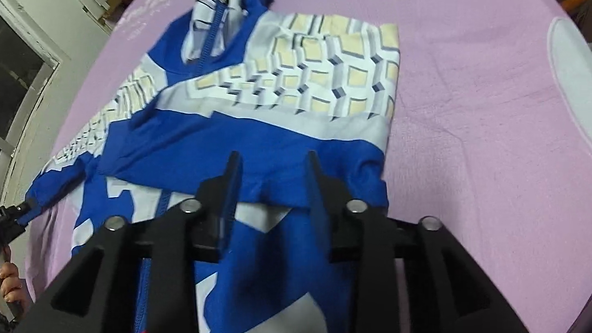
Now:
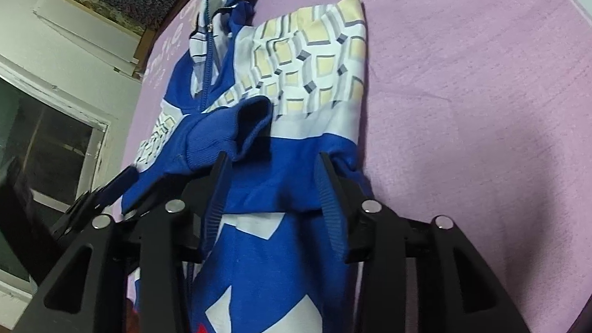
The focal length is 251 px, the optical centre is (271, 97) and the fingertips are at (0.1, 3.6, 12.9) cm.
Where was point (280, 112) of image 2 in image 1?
[302, 107]
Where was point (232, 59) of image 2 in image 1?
[246, 38]
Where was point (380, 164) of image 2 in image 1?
[396, 178]
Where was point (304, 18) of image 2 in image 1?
[339, 25]
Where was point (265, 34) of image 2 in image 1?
[294, 26]
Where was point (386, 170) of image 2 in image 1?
[402, 185]
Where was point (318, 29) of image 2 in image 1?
[354, 41]
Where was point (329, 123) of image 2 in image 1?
[363, 132]
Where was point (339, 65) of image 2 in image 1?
[375, 82]
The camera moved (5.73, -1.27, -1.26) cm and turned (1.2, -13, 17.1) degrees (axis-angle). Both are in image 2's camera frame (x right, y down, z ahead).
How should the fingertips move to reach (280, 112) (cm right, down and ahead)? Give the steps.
In image 1: (302, 107)
Lens distortion: small
Corrected for the turn = (302, 107) rotated by (-1.2, 13, -17.1) degrees = (364, 94)
Parallax in x = 364 - 280 = 84 px
Pixels from centre = 364 - 271 = 93 px
Depth = (focal length * move right - pixels from centre * move ahead) / parallax = (251 * 5.73 - 93 * (-1.26)) / 84 = (1438.23 - (-117.18)) / 84 = 1555.41 / 84 = 18.5 cm
Right of the camera = (x - centre x) * depth / focal length = (280 - 271) * 18.5 / 251 = 0.7 cm
Down from the camera = (y - centre y) * depth / focal length = (112 - 97) * 18.5 / 251 = 1.1 cm
Offset = (right, down, depth) - fingertips = (0.7, 1.1, 18.5) - (0.1, 3.6, 12.9) = (0.6, -2.5, 5.6) cm
Would closing now pinch that exact spot? no
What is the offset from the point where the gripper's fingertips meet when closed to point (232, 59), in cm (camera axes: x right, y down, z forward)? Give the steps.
In image 1: (246, 38)
Lens distortion: small
Corrected for the turn = (246, 38) rotated by (-1.2, 13, -17.1) degrees = (287, 45)
Parallax in x = 287 - 232 = 55 px
Pixels from centre = 287 - 271 = 16 px
Depth = (focal length * move right - pixels from centre * move ahead) / parallax = (251 * 5.73 - 16 * (-1.26)) / 55 = (1438.23 - (-20.16)) / 55 = 1458.39 / 55 = 26.5 cm
Right of the camera = (x - centre x) * depth / focal length = (232 - 271) * 26.5 / 251 = -4.1 cm
Down from the camera = (y - centre y) * depth / focal length = (59 - 97) * 26.5 / 251 = -4.0 cm
Offset = (right, down, depth) - fingertips = (-4.1, -4.0, 26.5) - (0.1, 3.6, 12.9) = (-4.2, -7.6, 13.6) cm
Would closing now pinch that exact spot? no
